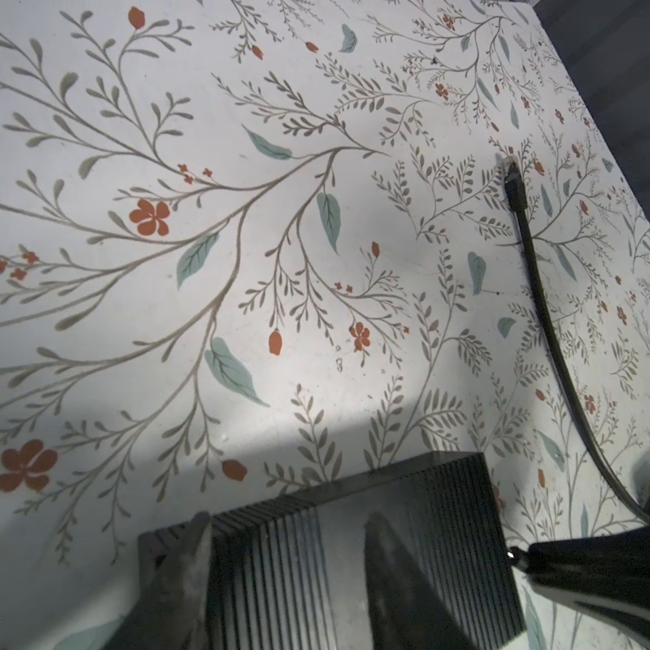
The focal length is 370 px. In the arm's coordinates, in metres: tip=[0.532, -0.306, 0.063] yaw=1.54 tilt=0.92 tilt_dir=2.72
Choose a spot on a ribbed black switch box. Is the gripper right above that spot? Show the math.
Ribbed black switch box: pixel (288, 574)
Spot straight below the gripper: (258, 527)
Gap right in the picture ≈ 0.010 m
Gap up in the picture ≈ -0.013 m
Picture right, in the arm's axes = (cos(yaw), sin(yaw)) = (cos(1.54), sin(1.54)) = (0.031, 1.000)
Picture up, in the arm's axes = (-sin(yaw), cos(yaw)) = (-1.000, 0.031)
Move = gap right * picture right + gap up * picture up = 0.010 * (0.031, 1.000) + (-0.013) * (-1.000, 0.031) = (0.013, 0.010) m
Goal = tip + move = (0.532, -0.306) + (0.013, 0.010) = (0.545, -0.296) m
Length of the move = sqrt(0.013^2 + 0.010^2) = 0.016 m
Lined up (within 0.02 m)? 0.016 < 0.02, so yes
